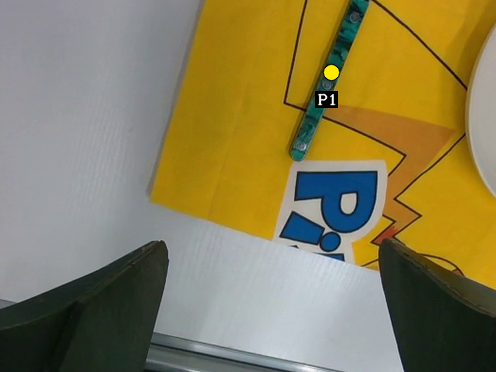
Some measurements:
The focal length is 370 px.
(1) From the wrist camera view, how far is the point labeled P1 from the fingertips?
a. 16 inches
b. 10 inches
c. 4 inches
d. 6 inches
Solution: d
